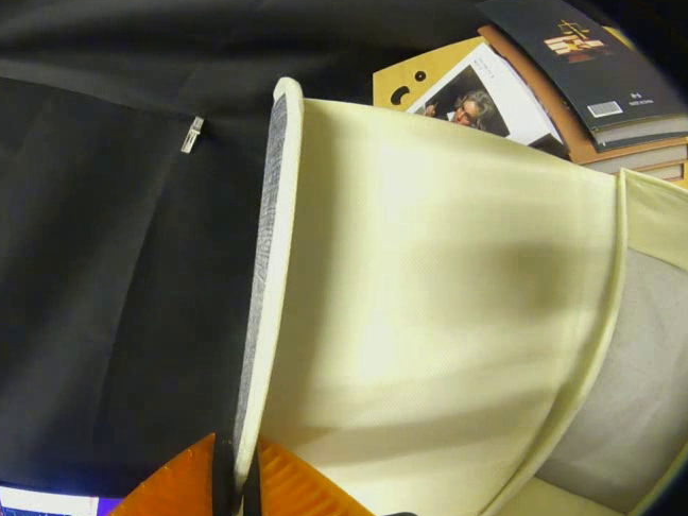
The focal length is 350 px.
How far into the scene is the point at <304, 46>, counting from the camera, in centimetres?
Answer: I'd say 58.2 centimetres.
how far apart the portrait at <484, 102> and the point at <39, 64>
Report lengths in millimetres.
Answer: I get 885 millimetres.
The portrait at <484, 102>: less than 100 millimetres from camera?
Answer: No.
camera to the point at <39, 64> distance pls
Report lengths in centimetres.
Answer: Somewhere near 44.8 centimetres.
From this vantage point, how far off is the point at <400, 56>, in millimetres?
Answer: Roughly 600 millimetres.
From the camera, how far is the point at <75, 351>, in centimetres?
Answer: I'd say 54.0 centimetres.
